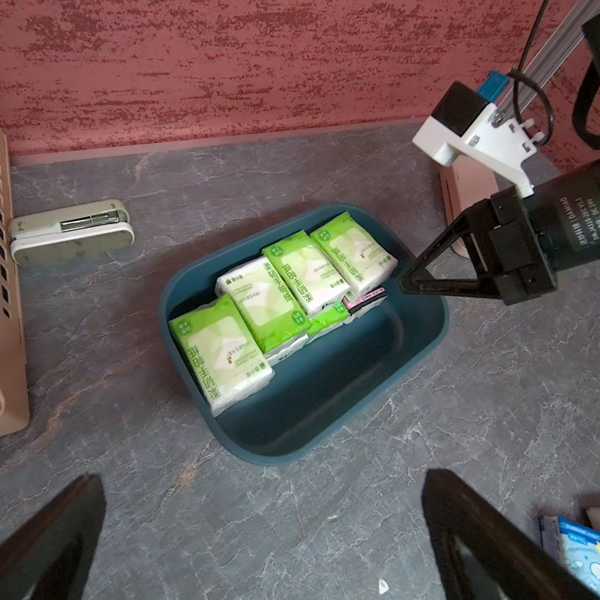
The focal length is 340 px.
whats the distance gripper tips -> the green-and-white packet at 316,284
Give it in centimeters.
Approx. 22.2 cm
What distance is the green packet at 226,361 from the camera at? Give it in centimeters.
Approx. 25.1 cm
what's the side-to-side gap from the fingers to the green packet at 226,361
Give it in centimeters.
Left by 2.8 cm
